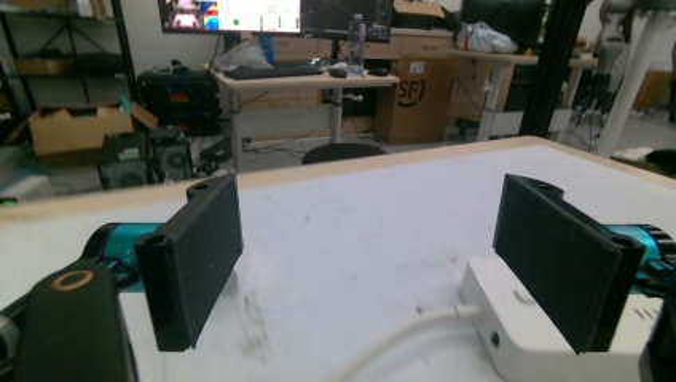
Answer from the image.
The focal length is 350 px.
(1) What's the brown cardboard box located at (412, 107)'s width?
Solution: 0.59 meters
